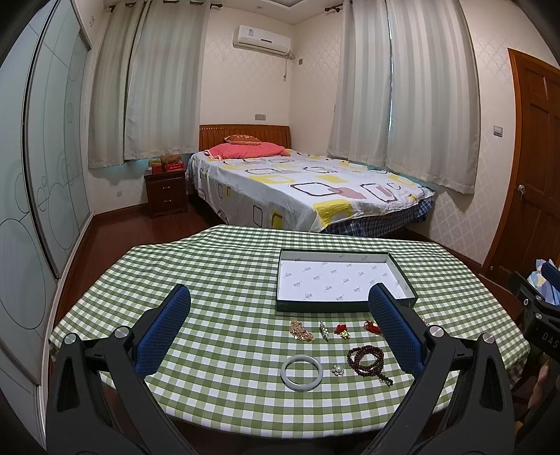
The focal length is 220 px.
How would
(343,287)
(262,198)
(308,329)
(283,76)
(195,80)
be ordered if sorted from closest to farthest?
(308,329)
(343,287)
(262,198)
(195,80)
(283,76)

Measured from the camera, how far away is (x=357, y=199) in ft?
3.244

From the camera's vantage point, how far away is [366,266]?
59.0cm

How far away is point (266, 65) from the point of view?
98.50 inches

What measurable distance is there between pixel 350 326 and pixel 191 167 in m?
2.369

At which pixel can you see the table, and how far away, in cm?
(217,280), 51.6 cm

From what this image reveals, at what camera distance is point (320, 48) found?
217.5cm

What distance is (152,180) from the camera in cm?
193.3

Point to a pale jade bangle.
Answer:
[301, 371]

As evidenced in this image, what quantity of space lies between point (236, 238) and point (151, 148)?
2.011 meters

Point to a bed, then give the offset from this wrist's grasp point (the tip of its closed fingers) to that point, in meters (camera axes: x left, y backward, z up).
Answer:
[298,182], offset (-0.099, -1.057, 0.277)

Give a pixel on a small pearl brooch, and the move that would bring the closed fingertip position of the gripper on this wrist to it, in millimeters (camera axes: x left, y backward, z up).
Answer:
(338, 369), offset (-98, -164, -207)

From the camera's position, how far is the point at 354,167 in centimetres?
199.3

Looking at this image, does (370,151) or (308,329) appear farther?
(370,151)

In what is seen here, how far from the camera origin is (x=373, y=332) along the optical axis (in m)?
0.370

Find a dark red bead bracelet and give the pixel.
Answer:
[366,357]

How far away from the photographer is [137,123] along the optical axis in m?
1.781

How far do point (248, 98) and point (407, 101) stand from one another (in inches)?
80.77

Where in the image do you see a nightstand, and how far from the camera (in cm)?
(166, 191), 207.1 cm

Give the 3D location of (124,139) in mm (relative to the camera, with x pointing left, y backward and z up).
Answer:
(1709, -1769, 952)

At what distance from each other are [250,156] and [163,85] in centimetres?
138.1

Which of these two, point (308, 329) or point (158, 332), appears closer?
point (158, 332)

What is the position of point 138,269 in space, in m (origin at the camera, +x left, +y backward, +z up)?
(0.407, -0.515, -0.125)
